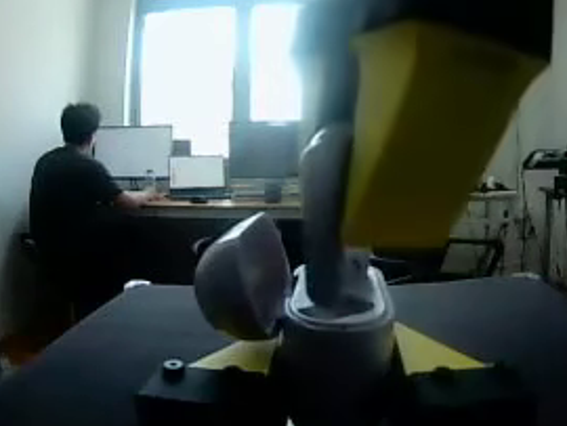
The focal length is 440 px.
**The surface at (11, 238) further away than the surface at (145, 36)? True or false?**
false

**Estimate depth: the surface at (418, 315).**
21.6 inches

**Guess how far the surface at (103, 328) is from the lens.**
20.9 inches

**Depth to the surface at (185, 200), please.**
91.5 inches

**Nearer to camera: the surface at (53, 412), or the surface at (156, 338)?**
the surface at (53, 412)

